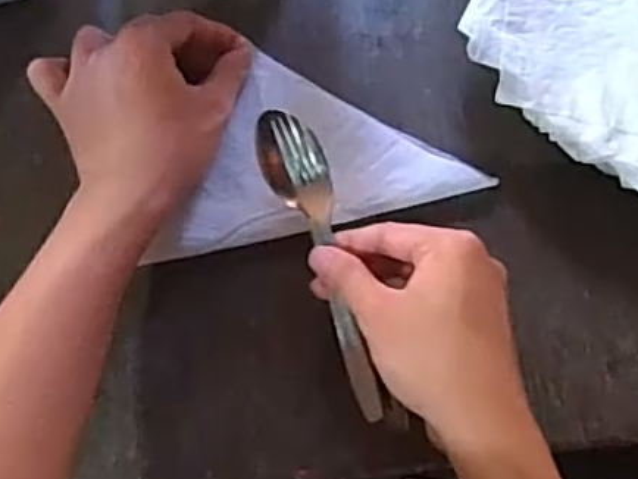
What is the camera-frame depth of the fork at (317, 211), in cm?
44.3
